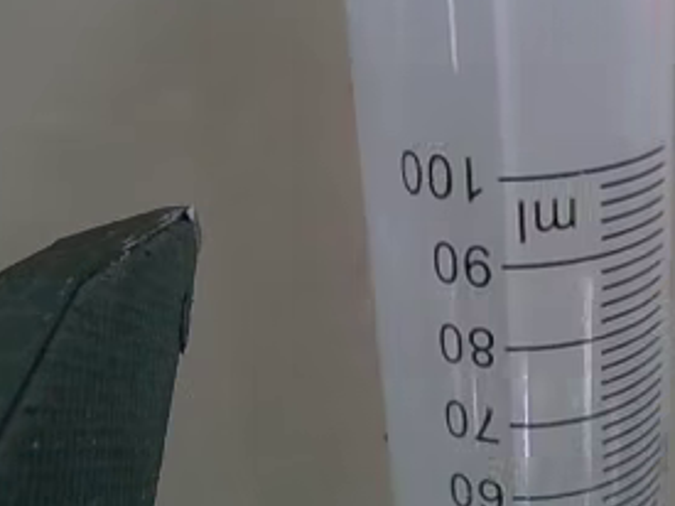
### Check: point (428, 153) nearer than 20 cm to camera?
Yes.

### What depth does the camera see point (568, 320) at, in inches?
Depth: 3.9 in.

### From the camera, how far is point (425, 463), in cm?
Its depth is about 10.6 cm.

